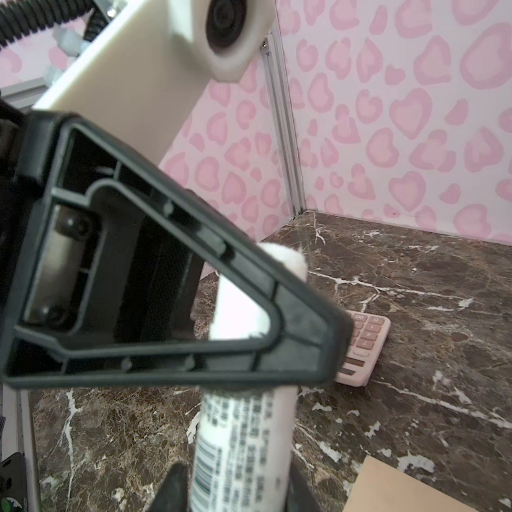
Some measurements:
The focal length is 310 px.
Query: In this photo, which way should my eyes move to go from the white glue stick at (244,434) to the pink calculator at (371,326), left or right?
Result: Right.
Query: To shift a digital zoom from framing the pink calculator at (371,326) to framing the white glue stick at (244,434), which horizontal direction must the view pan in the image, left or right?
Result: Left.
